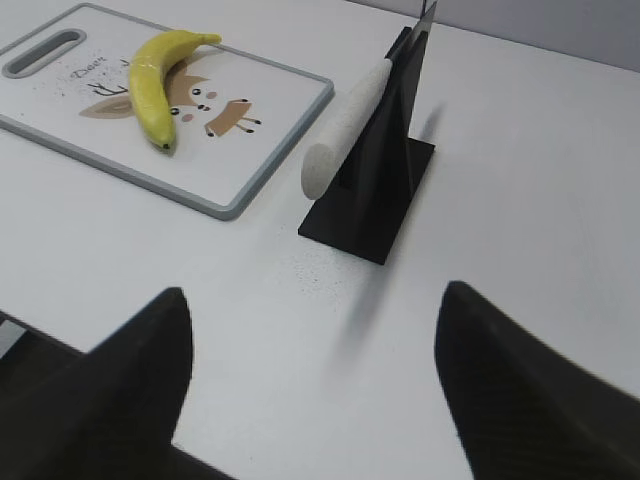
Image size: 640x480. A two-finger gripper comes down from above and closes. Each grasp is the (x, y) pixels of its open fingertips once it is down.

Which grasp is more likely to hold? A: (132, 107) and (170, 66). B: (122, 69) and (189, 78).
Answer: B

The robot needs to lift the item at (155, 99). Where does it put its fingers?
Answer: [[124, 83], [180, 91]]

